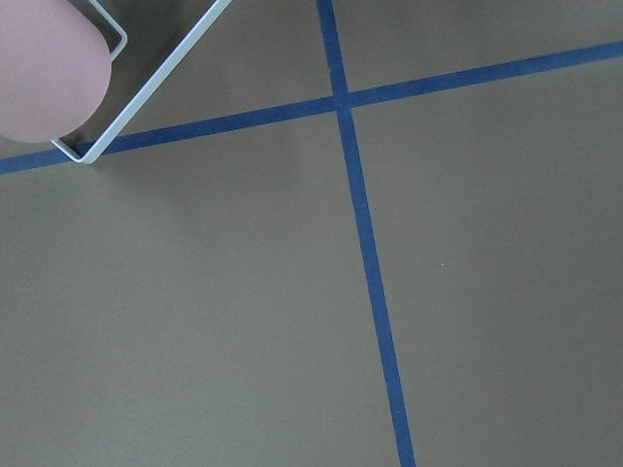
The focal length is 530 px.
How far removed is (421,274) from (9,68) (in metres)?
0.249

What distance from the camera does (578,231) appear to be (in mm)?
332

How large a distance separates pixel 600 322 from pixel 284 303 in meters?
0.204

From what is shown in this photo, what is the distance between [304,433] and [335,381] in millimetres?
41

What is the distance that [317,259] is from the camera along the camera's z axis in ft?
1.126

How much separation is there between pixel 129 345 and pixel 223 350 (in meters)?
0.063

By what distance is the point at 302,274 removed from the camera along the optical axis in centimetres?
34.4

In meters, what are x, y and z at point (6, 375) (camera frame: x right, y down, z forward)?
(-0.203, 0.095, 0.359)

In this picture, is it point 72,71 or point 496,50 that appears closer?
point 72,71

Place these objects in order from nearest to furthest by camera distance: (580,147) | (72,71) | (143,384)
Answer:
(72,71) < (580,147) < (143,384)

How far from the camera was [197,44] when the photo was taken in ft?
1.125

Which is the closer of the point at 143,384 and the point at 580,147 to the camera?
the point at 580,147

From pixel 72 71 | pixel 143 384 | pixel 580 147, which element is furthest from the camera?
pixel 143 384

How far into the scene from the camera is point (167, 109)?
346 millimetres

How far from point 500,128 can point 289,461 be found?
25.7cm

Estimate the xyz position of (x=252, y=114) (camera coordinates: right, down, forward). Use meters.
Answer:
(-0.038, -0.077, 0.342)

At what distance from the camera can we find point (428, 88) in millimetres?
335

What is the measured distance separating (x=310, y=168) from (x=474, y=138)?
10.6 centimetres

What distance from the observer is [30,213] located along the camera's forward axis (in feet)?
1.160

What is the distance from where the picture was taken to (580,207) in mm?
332

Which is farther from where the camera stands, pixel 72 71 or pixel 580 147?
pixel 580 147

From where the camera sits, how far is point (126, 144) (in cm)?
34.8

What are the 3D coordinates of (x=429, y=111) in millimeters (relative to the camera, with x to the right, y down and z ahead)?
(75, -78, 335)
